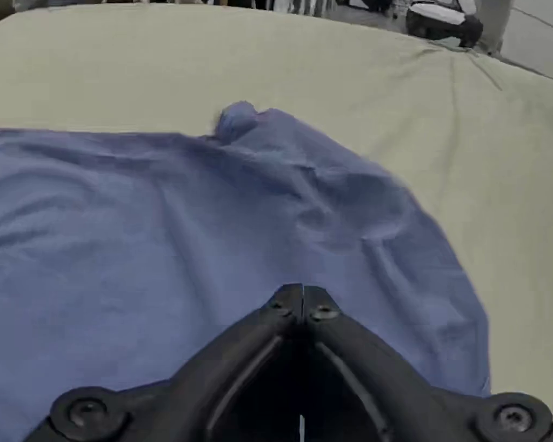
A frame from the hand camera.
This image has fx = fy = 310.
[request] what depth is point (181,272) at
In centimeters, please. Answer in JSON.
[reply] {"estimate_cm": 20.3}
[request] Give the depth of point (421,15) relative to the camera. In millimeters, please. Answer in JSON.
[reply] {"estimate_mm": 1967}
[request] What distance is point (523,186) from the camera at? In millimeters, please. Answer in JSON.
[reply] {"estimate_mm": 284}
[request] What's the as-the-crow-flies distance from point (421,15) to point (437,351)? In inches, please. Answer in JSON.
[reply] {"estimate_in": 108.6}
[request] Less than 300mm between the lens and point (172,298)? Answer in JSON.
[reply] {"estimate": true}
